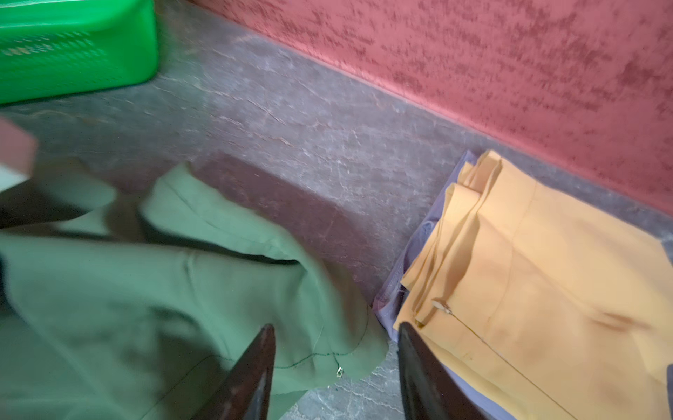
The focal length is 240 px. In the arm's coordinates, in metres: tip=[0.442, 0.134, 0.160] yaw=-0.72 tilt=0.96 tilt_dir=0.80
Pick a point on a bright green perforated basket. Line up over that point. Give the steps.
Bright green perforated basket: at (73, 46)
Where the gripper would land: (323, 340)
Error right in the image ≈ -0.281 m
Error up in the image ≈ 0.259 m
Image right, in the arm's axes = (cos(yaw), sin(yaw)) = (cos(-0.72), sin(-0.72)) = (0.752, -0.659)
Image up, in the arm's axes = (-sin(yaw), cos(yaw)) = (0.659, 0.752)
Move = error right × image right + error up × image up = -0.281 × (0.752, -0.659) + 0.259 × (0.659, 0.752) = (-0.041, 0.380) m
Target = tip + move = (0.442, 0.134) + (-0.041, 0.380) = (0.401, 0.514) m
Length of the move = √((-0.041)² + 0.380²) = 0.382 m
Lined up to begin with (within 0.02 m)? 0.382 ≥ 0.02, so no
